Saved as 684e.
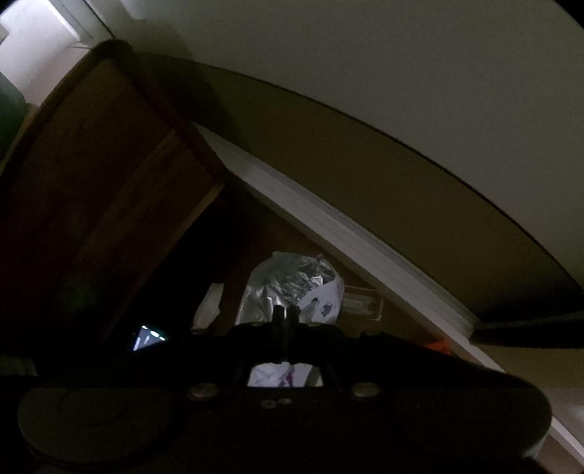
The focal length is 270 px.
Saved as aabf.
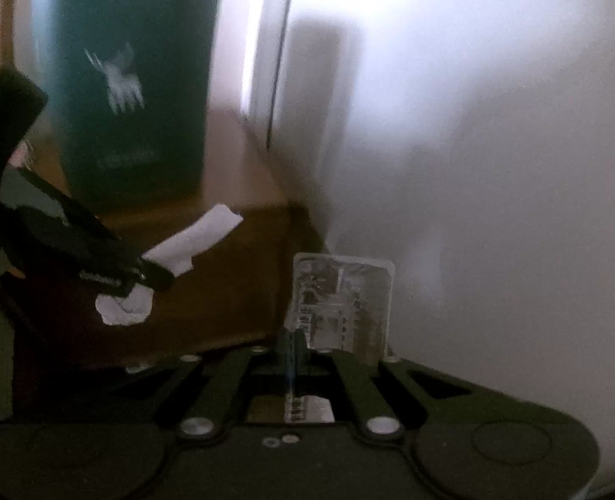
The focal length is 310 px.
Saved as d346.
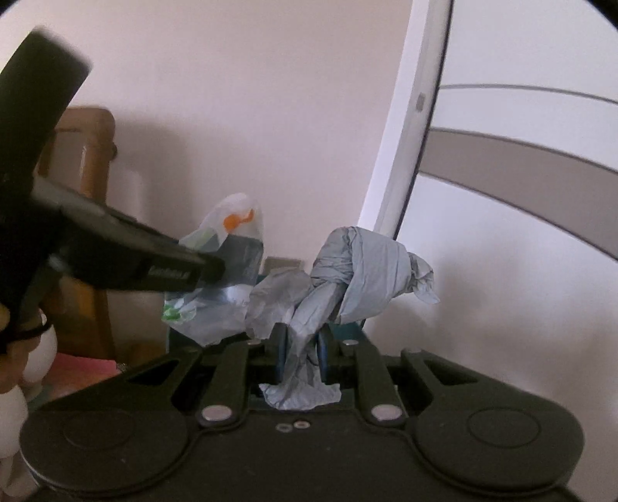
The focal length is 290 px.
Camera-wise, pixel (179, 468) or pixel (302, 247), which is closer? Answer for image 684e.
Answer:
pixel (179, 468)
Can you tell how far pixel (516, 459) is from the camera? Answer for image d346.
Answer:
1.5 in
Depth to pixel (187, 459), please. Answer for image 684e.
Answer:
1.3 in
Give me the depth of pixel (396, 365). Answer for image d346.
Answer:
3.3 in
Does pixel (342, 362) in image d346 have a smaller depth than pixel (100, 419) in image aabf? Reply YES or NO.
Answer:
NO
